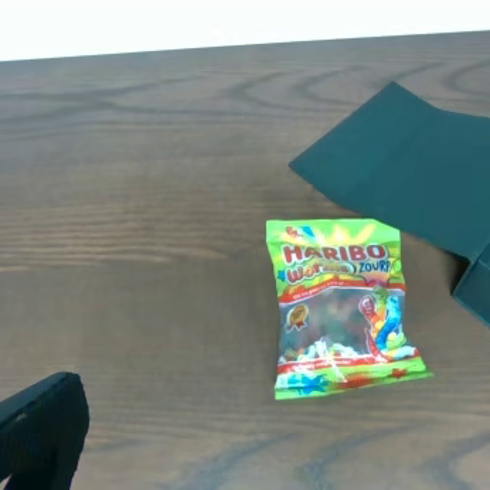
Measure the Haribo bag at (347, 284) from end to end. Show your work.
Actual size ≈ 16.8 cm
Opposite edges: (344, 220), (353, 387)
Size in the image = sqrt((353 - 344)^2 + (387 - 220)^2) = 167 px
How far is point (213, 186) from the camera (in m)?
0.546
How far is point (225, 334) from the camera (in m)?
0.457
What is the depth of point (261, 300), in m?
0.474
